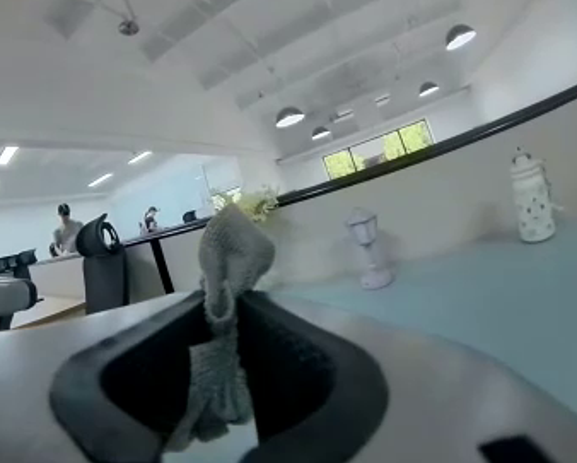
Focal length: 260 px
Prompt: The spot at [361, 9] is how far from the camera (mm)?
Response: About 3231 millimetres.

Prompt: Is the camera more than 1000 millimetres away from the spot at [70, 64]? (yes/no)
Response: Yes.

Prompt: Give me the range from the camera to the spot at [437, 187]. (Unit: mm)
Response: About 638 millimetres.

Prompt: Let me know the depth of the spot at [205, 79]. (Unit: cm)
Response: About 400.2 centimetres.

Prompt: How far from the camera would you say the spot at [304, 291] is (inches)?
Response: About 28.6 inches.

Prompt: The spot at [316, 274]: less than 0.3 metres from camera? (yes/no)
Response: No.

